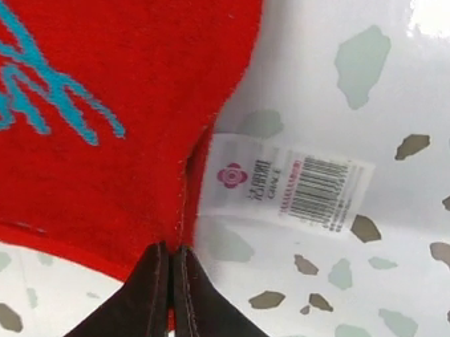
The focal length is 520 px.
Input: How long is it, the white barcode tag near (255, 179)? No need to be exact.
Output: 5 centimeters.
